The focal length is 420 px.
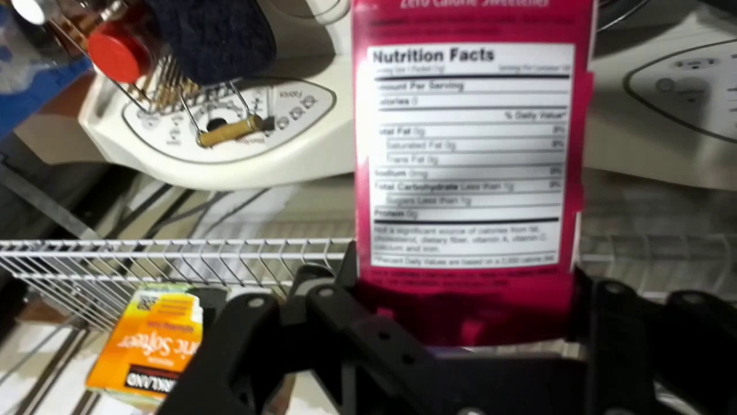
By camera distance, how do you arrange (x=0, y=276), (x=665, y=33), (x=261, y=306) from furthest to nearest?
(x=0, y=276) > (x=665, y=33) > (x=261, y=306)

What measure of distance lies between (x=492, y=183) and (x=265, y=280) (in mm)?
393

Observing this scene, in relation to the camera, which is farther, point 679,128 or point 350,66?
point 350,66

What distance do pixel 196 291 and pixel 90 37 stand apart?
348mm

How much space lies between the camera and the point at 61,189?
3.264 ft

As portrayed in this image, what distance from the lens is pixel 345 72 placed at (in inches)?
22.63

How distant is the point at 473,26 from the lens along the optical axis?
0.112m

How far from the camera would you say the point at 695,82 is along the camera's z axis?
452 millimetres

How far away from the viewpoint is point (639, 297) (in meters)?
0.119

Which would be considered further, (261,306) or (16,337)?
(16,337)

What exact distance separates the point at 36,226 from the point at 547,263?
3.912ft

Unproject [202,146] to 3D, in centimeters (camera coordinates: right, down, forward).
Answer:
(-23.2, -8.8, 58.6)

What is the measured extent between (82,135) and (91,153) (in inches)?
1.55

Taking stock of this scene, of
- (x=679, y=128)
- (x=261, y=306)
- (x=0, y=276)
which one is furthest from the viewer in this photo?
(x=0, y=276)

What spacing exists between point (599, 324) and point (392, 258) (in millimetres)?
56

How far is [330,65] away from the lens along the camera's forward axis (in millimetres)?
588

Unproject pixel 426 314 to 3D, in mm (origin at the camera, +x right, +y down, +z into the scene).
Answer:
(17, 32, 129)

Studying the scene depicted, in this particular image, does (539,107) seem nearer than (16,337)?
Yes

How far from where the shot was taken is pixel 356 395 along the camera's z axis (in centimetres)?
10.2

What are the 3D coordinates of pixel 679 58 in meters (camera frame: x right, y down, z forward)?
(0.343, -0.168, 0.470)

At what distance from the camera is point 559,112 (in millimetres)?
118

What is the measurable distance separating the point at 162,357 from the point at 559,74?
42.9 centimetres

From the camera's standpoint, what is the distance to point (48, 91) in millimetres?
617
